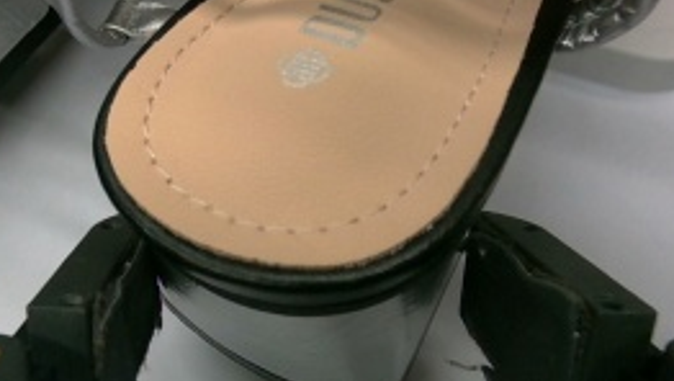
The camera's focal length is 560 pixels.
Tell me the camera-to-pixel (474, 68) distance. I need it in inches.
3.3
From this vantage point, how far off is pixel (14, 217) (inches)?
5.5
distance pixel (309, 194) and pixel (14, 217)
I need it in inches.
4.2
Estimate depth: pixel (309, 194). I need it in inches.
2.8
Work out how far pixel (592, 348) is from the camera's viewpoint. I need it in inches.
2.6
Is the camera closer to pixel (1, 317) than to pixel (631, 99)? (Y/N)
Y.
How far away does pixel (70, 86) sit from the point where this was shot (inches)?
6.3
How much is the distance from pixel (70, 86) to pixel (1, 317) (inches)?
2.8
